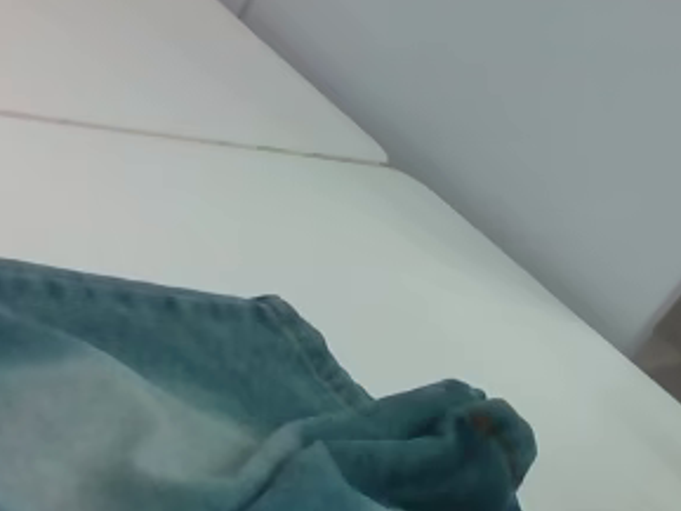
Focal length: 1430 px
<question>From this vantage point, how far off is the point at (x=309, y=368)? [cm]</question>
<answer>59.1 cm</answer>
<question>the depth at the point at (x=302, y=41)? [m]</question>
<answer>1.053 m</answer>
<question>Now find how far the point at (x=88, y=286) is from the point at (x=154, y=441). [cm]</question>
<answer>9.3 cm</answer>
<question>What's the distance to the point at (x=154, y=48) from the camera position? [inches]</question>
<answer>34.6 in</answer>
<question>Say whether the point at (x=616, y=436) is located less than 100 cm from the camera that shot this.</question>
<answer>yes</answer>
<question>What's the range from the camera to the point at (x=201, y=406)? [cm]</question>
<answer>51.2 cm</answer>
